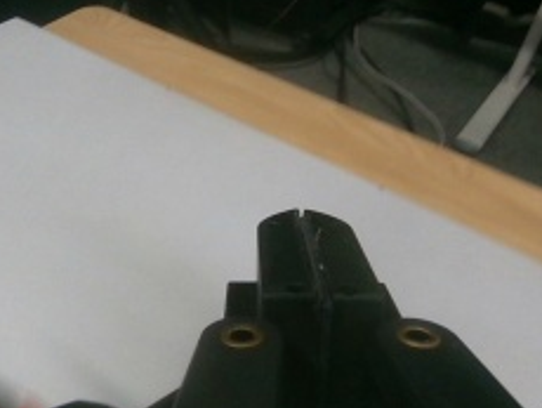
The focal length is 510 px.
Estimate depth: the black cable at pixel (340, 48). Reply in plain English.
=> The distance between the camera and the black cable at pixel (340, 48) comes out to 1.768 meters.
